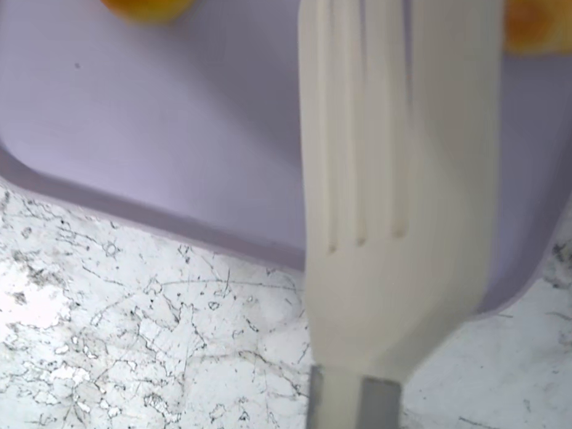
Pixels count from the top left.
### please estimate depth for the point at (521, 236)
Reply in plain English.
Estimated at 23.6 centimeters.

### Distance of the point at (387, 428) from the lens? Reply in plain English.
Approximately 6.8 centimeters.

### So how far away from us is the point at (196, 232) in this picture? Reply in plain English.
Close to 19.0 centimeters.

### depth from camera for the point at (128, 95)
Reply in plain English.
It's roughly 17.6 centimeters from the lens.

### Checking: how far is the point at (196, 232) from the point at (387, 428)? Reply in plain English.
That's roughly 13.6 centimeters.

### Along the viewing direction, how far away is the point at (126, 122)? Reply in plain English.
Maybe 17.6 centimeters.

